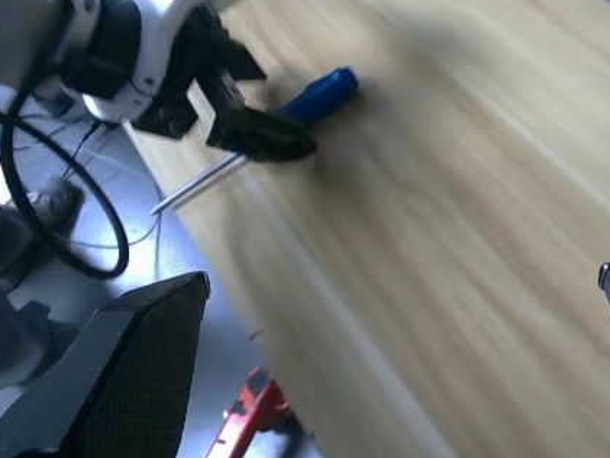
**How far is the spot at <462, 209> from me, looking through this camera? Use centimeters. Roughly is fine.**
It's roughly 31 cm from the lens.

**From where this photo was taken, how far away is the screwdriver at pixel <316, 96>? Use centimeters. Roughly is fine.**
35 cm or so.

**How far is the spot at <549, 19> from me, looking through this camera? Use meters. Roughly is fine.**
0.34 m from the camera.

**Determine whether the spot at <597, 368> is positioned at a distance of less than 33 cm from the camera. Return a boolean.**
True

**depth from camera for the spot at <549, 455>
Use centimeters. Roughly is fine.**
24 cm.

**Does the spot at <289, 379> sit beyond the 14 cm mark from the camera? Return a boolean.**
True

